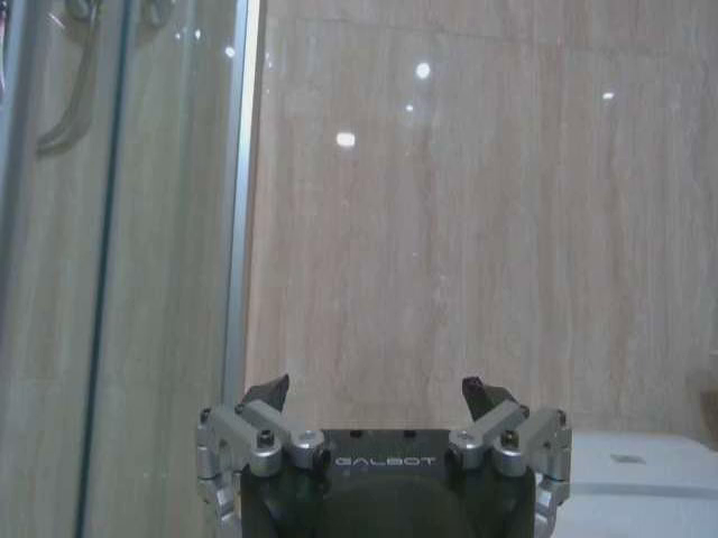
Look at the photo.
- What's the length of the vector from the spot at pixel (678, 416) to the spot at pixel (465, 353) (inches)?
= 16
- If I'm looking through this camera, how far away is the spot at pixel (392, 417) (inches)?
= 23
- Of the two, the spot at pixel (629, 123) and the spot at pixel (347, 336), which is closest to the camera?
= spot at pixel (347, 336)
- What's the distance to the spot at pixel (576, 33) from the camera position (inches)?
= 29
